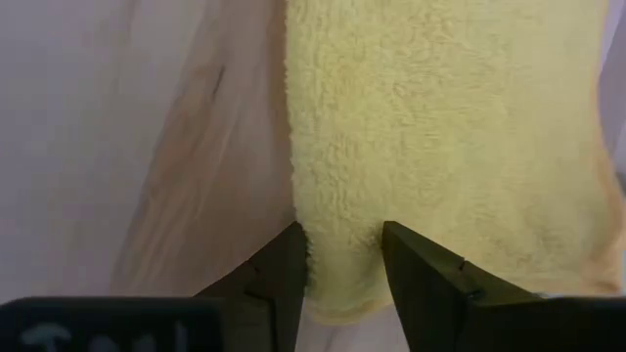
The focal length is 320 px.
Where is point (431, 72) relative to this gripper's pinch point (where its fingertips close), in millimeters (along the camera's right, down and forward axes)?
(31, -55, 2)

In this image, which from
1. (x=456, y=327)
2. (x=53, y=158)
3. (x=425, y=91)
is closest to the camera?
(x=456, y=327)

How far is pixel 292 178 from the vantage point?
4.03 inches

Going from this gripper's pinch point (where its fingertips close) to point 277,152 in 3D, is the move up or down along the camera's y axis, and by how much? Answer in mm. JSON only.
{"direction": "up", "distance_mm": 27}

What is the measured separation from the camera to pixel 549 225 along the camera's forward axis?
0.130 m

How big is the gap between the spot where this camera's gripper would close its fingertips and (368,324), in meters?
0.041

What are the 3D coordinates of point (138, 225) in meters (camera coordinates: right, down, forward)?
(-0.051, 0.014, 0.092)

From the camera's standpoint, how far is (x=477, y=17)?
117 millimetres

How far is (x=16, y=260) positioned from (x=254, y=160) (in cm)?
6.8

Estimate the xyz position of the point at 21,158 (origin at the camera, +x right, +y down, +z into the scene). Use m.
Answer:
(-0.076, -0.005, 0.081)

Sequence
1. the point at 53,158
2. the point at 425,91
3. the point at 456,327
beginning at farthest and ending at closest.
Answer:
the point at 425,91, the point at 53,158, the point at 456,327

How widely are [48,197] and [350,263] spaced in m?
0.088

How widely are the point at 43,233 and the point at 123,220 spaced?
0.063ft

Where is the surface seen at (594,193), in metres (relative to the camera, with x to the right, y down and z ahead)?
(0.122, 0.007, 0.137)

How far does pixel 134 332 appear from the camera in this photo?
3.5 cm

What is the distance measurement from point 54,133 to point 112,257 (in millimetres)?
37

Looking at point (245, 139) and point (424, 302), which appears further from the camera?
point (245, 139)

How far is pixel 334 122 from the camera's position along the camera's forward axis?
0.328 feet

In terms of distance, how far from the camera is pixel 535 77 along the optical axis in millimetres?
127

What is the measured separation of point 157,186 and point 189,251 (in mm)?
22

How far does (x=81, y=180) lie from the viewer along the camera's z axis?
3.37 inches

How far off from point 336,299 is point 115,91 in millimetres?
90

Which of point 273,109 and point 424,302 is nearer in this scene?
point 424,302

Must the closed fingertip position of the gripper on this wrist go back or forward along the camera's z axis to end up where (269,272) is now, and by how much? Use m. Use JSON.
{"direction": "back", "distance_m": 0.042}

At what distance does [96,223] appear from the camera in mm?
88

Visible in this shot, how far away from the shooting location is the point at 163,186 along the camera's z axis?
0.093m

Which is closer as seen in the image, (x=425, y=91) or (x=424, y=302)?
(x=424, y=302)
